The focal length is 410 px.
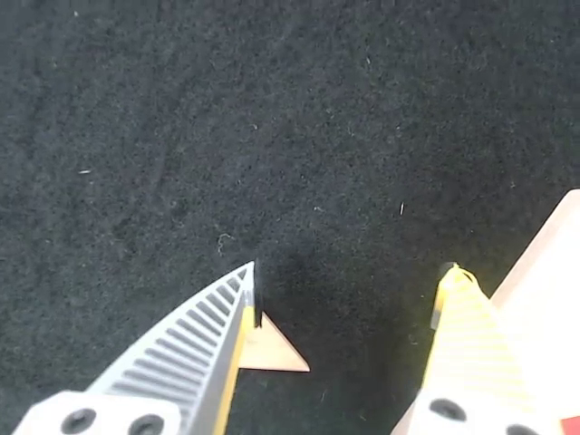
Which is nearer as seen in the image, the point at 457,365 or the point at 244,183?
the point at 457,365

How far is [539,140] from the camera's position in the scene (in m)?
0.16

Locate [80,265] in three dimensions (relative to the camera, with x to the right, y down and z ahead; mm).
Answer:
(-68, 18, 141)

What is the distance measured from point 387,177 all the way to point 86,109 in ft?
0.35

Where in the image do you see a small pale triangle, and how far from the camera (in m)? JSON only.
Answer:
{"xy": [273, 350], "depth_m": 0.148}

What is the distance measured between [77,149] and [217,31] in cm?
6.3

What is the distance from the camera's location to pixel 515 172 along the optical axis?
0.517 feet

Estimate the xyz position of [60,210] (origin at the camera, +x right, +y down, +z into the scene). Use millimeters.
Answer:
(-74, -1, 140)

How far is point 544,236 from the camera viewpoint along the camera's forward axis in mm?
159

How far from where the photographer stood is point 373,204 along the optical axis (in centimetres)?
15.2

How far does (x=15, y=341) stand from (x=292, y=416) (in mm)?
100

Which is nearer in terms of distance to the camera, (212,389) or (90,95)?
(212,389)

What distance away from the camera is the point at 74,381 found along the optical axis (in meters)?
0.14

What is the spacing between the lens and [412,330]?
0.16m

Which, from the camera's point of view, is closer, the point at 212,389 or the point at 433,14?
the point at 212,389

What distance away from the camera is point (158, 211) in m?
0.14

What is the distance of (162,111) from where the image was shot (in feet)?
0.47

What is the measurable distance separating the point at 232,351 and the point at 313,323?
0.05 m
